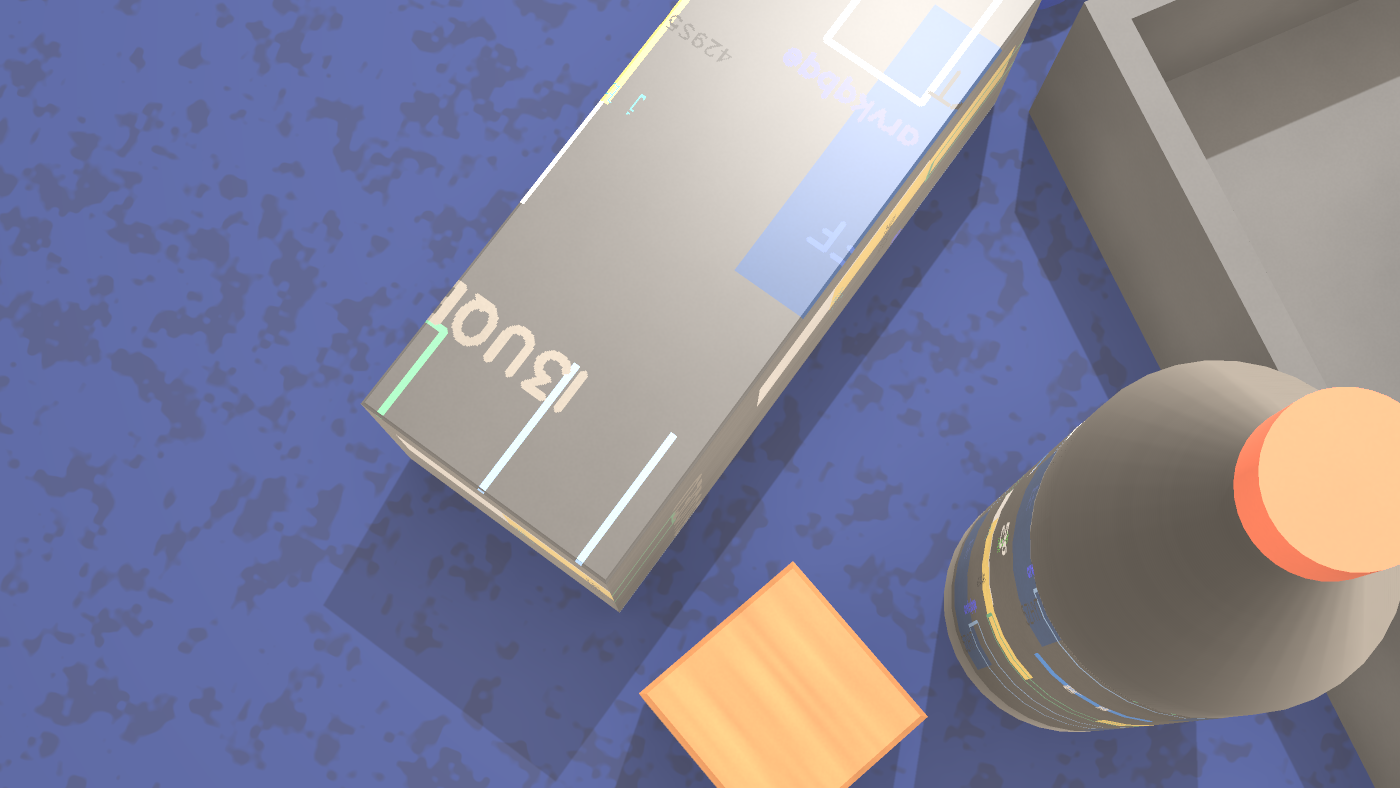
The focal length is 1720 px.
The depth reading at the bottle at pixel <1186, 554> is 12 in.
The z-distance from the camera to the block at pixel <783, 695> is 17 in.
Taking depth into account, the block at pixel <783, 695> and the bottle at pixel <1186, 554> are 6 in apart.
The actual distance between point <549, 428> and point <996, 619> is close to 5 in.
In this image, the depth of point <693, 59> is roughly 17 in.
